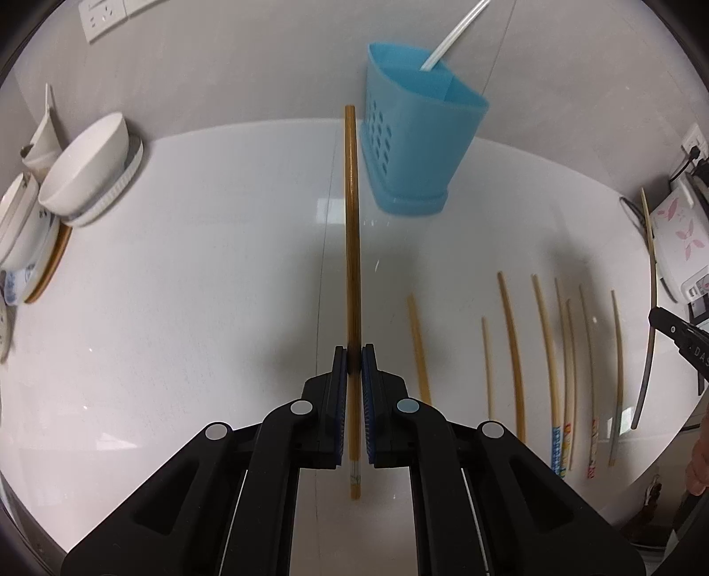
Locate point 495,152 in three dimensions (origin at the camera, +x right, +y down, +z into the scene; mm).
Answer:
(216, -209, 330)

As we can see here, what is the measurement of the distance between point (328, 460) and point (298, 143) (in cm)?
33.3

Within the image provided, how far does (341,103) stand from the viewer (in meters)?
0.297

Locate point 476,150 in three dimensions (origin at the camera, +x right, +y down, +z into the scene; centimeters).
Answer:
(18.0, -20.3, 32.4)

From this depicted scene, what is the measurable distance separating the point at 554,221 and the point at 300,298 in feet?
1.111

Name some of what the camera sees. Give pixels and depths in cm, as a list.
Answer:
- white counter (200, 266): 22.4 cm
- blue perforated utensil holder (412, 146): 18.8 cm
- dark amber chopstick (352, 222): 13.1 cm

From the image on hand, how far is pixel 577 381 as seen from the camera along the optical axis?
200 millimetres

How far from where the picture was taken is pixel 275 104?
0.954 ft

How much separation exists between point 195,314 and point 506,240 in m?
0.317

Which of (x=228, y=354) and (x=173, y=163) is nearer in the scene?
(x=228, y=354)

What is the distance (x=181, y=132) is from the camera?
0.993 feet

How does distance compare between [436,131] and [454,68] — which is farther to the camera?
[454,68]

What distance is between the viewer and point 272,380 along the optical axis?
0.625 feet

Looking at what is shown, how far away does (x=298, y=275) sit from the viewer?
22.6 cm

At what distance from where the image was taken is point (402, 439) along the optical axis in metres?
0.067

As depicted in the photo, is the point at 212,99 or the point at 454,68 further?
the point at 212,99

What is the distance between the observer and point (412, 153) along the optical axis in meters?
0.194

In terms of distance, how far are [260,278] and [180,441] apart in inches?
6.13
